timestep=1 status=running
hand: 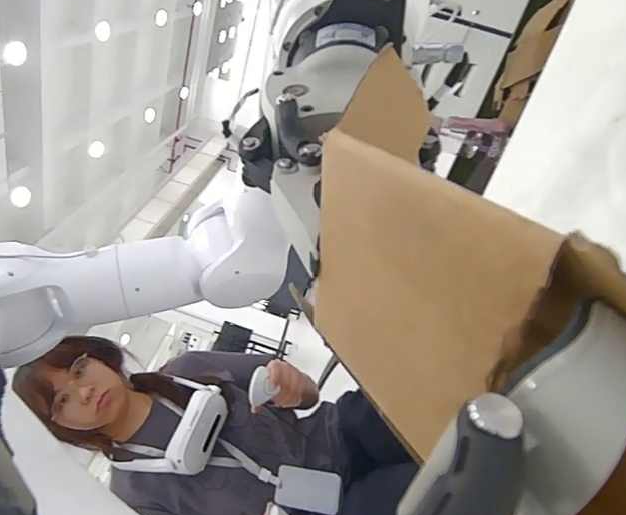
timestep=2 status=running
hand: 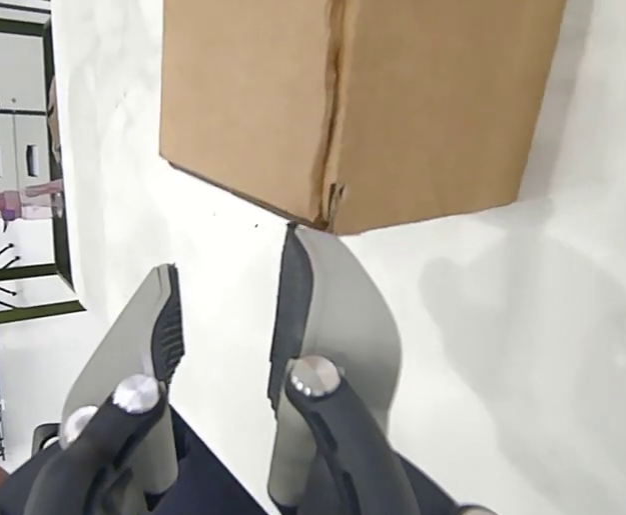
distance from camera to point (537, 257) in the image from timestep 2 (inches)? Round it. Estimated at 6 inches.
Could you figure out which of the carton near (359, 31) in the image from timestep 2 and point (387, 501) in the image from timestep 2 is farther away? My answer is the carton near (359, 31) in the image from timestep 2.
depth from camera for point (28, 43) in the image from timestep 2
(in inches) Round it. Roughly 38 inches from the viewpoint.
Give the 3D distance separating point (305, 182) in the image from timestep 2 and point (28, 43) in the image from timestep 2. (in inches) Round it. Looks like 45 inches.
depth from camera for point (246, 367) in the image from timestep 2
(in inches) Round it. Estimated at 12 inches.
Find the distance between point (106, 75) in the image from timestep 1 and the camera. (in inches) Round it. It's roughly 210 inches from the lens.
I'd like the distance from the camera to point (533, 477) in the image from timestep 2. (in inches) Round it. Somewhere near 6 inches.
